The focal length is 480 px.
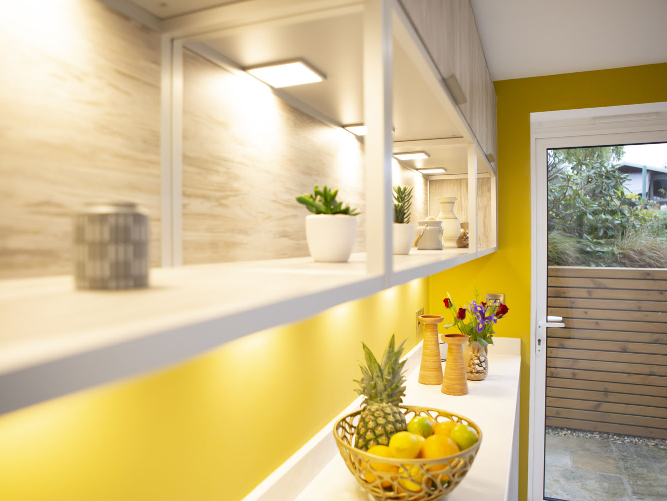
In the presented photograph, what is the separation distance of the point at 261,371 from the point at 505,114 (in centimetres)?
237

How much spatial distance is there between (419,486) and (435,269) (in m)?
0.45

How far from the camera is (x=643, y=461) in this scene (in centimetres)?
279

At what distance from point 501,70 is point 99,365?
112 inches

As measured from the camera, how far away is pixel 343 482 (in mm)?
1261

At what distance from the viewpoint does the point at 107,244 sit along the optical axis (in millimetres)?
413

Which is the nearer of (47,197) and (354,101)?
(47,197)

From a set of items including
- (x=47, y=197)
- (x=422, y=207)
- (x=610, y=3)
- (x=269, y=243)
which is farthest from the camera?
(x=422, y=207)

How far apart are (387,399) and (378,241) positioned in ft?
2.24

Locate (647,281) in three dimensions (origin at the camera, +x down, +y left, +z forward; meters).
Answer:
(0.18, -1.79, 2.80)

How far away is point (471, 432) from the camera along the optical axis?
3.62 ft

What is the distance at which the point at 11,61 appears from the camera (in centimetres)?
52

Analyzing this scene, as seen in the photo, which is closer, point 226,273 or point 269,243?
point 226,273

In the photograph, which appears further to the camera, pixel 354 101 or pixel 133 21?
pixel 354 101

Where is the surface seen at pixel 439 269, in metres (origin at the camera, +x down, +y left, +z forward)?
(0.04, -0.23, 1.07)

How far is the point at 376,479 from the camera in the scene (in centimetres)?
105

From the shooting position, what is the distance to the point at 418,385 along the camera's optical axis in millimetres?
2117

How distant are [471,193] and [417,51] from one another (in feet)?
2.55

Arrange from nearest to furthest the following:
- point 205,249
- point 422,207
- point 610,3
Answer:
point 205,249 → point 610,3 → point 422,207

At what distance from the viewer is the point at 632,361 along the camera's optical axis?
286cm

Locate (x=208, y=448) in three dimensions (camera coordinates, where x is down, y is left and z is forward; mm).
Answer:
(382, 242, 920)

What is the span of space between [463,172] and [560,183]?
0.75 meters

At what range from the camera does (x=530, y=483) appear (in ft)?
9.56
